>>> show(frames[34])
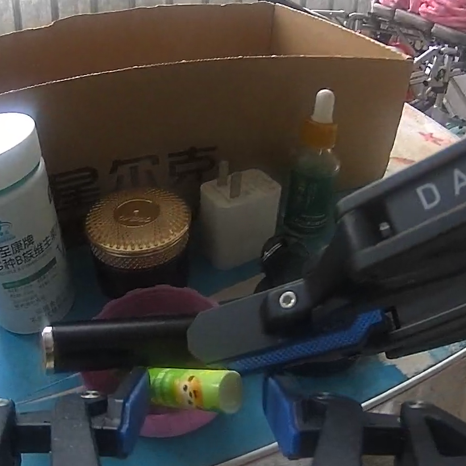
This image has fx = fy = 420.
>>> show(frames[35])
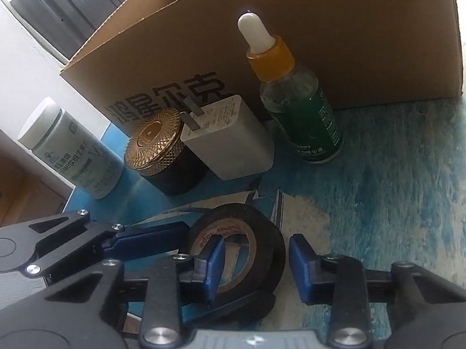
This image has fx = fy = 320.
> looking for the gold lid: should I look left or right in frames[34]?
Left.
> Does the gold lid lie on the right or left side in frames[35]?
Left.
